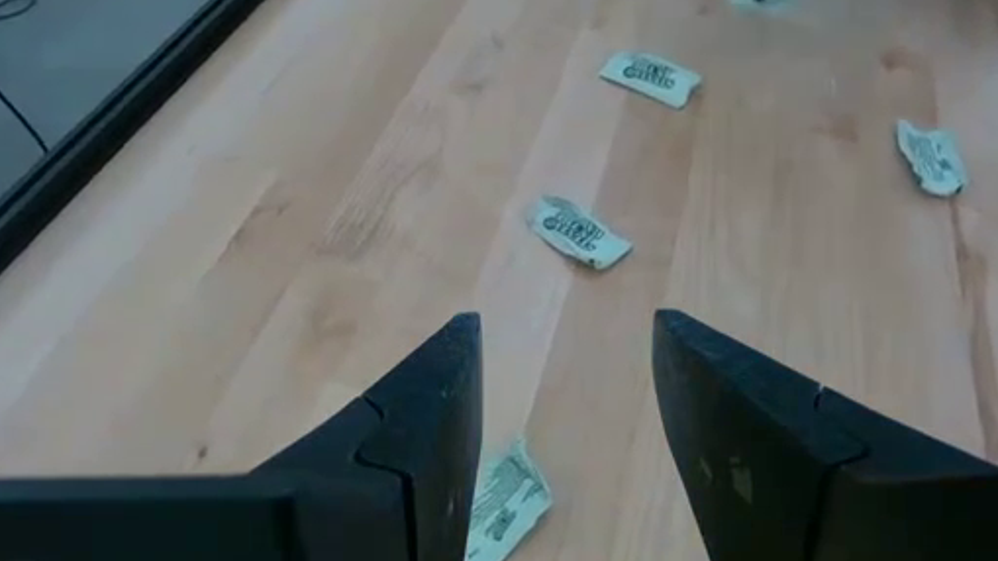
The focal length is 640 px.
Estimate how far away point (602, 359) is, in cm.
29.6
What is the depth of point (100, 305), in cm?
32.7
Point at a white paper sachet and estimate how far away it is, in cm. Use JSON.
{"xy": [649, 75], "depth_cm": 41.8}
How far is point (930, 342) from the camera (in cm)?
29.4
